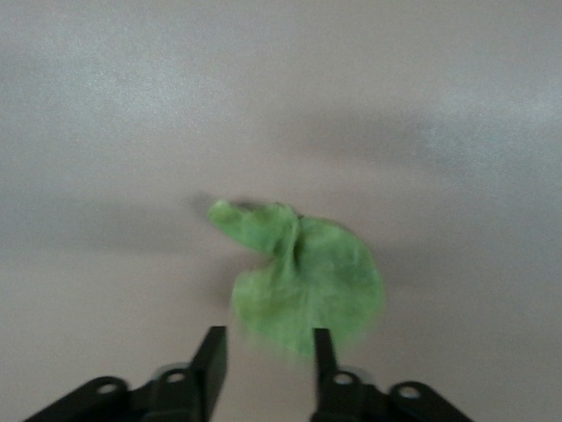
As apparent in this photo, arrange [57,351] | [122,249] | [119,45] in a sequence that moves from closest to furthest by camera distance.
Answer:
[119,45], [122,249], [57,351]

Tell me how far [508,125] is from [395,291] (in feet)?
0.485

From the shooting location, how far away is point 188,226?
0.916 ft

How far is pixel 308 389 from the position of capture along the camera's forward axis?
31.7 centimetres

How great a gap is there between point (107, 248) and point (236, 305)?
4.20 inches

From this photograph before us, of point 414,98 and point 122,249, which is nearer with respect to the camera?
point 414,98

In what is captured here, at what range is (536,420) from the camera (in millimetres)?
329

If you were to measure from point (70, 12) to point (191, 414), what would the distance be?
0.841ft

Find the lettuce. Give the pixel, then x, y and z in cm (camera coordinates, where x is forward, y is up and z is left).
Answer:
(304, 277), at (28.4, -5.1, -1.8)

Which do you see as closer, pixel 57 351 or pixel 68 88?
pixel 68 88

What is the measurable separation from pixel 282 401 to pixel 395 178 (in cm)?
21.2

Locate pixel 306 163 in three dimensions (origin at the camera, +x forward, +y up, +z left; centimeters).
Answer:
(26.8, 3.4, -1.8)

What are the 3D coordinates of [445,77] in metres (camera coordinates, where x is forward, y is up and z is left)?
(0.254, 0.092, -0.113)

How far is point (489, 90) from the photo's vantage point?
256mm

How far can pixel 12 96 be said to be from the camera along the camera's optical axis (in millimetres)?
255

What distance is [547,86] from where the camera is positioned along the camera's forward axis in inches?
10.06

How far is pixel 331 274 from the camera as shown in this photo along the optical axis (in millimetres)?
284

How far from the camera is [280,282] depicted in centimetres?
28.2
